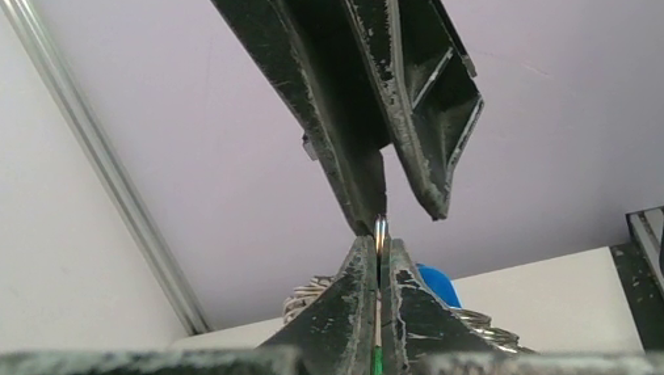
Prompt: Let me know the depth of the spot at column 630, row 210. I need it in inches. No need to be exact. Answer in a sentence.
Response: From the lens, the spot at column 630, row 210 is about 29 in away.

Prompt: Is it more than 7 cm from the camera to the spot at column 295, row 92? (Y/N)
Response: Y

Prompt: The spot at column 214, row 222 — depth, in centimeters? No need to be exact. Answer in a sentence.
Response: The spot at column 214, row 222 is at a depth of 94 cm.

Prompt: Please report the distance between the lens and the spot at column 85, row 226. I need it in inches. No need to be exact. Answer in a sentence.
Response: Seen from the camera, the spot at column 85, row 226 lies at a depth of 35 in.

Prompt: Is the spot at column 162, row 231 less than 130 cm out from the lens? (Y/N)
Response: Y

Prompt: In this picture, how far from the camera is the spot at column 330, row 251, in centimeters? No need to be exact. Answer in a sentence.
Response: From the lens, the spot at column 330, row 251 is about 90 cm away.

